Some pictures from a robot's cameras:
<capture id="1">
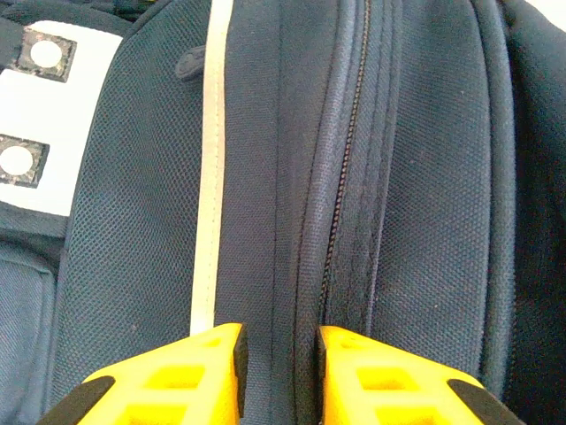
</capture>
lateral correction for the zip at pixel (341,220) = right
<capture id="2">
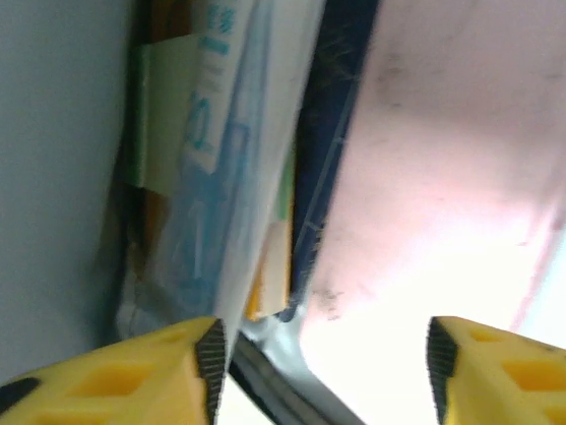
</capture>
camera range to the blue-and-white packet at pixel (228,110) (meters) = 0.17
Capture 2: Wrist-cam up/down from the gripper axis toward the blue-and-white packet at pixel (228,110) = up
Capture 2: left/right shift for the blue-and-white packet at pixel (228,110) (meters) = 0.04 left
